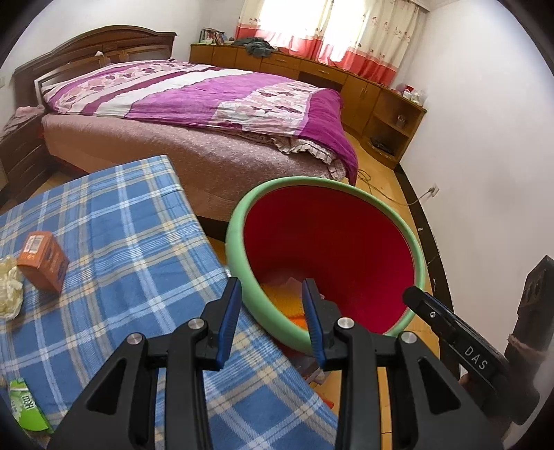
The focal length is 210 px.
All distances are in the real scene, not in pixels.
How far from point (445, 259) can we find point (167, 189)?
1.410 meters

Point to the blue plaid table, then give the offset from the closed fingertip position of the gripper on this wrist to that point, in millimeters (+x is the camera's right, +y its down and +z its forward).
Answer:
(132, 215), offset (-179, -52, 94)

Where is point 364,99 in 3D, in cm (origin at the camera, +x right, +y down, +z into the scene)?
(110.0, -158.5, 209.5)

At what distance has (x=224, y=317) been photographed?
8.3cm

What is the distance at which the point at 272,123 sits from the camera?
59.3 centimetres

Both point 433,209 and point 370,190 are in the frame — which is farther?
point 370,190

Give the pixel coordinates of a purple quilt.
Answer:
(208, 93)

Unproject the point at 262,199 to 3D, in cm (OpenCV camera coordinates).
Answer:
(-1.4, -3.7, 26.5)

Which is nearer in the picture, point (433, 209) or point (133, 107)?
point (133, 107)

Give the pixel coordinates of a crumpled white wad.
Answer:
(10, 287)

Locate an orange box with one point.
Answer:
(43, 260)

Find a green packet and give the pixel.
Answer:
(26, 405)

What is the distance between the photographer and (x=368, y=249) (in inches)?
12.91

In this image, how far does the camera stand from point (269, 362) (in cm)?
15.5

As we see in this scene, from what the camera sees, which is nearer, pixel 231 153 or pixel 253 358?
pixel 253 358

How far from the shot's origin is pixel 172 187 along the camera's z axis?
0.904 feet

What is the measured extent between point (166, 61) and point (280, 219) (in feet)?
8.294

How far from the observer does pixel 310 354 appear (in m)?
0.163

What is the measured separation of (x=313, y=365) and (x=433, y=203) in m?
1.484

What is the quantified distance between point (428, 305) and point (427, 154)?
1904mm

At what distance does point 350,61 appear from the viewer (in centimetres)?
215.5

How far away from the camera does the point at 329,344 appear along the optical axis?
0.070m
